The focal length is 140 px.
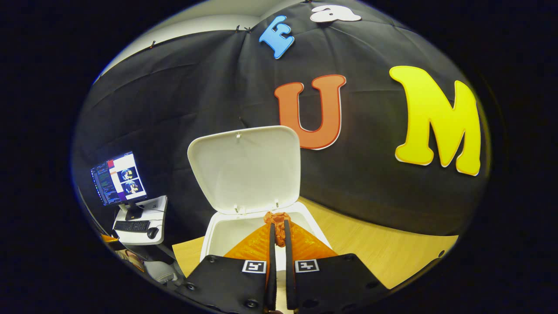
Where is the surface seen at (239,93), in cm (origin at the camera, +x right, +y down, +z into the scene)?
(-25.1, -48.3, 74.4)

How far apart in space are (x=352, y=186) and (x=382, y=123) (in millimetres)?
244

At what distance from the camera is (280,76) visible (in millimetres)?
497

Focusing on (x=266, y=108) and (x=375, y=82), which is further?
(x=266, y=108)

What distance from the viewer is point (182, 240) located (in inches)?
33.75

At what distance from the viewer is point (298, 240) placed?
9.9cm

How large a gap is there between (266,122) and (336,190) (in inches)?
18.24

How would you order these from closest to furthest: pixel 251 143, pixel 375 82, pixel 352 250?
pixel 251 143 < pixel 375 82 < pixel 352 250

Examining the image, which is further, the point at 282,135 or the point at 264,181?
the point at 264,181

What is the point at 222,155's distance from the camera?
0.213 m

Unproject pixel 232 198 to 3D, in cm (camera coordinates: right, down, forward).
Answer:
(-9.5, 8.4, 26.1)

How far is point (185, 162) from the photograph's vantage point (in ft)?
2.710

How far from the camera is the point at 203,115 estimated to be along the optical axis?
659 millimetres

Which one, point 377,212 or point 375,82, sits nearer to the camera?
point 375,82

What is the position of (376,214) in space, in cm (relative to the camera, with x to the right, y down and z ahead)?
(34.1, 20.8, 37.0)

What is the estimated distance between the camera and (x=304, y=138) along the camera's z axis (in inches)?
20.08

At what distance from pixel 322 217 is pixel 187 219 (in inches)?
42.40

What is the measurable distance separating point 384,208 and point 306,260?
0.441 m

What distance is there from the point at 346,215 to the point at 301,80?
25.43 inches

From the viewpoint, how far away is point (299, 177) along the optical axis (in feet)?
0.869

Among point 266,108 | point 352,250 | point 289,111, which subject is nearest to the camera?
point 352,250

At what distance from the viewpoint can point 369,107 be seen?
298 millimetres

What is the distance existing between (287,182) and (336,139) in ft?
0.841
